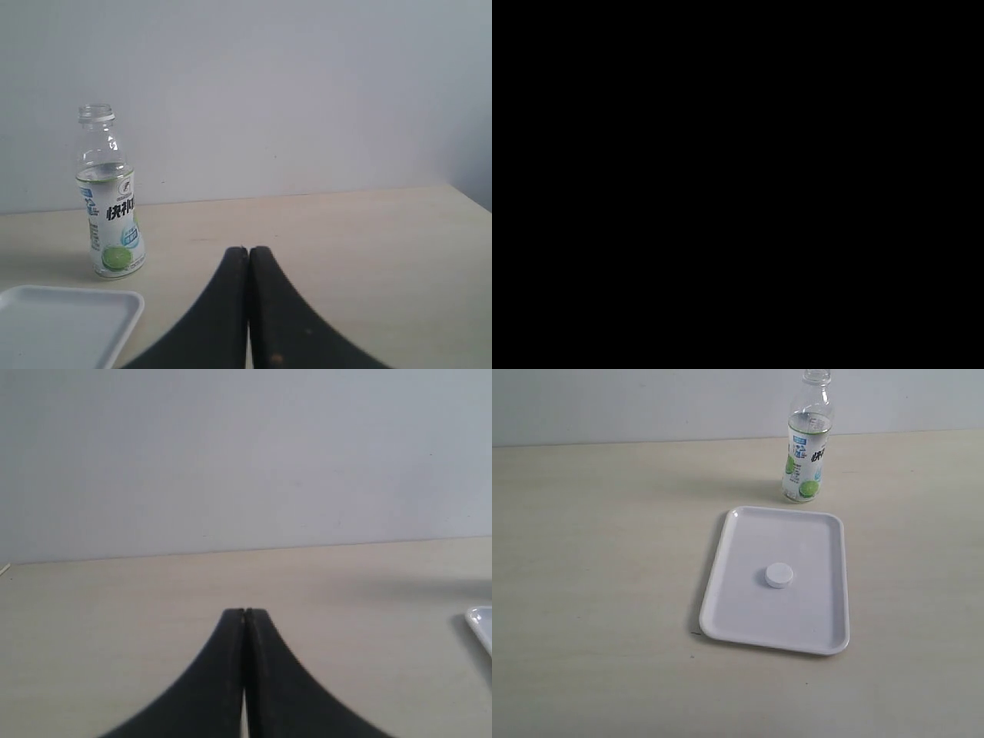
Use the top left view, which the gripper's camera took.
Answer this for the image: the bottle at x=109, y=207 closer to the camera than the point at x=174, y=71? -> Yes.
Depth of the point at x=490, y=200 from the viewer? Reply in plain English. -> It's roughly 76.8 cm from the lens.
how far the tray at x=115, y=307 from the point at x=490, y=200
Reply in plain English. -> It comes to 72.5 cm.
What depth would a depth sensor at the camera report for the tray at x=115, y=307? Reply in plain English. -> Its depth is about 46.0 cm.
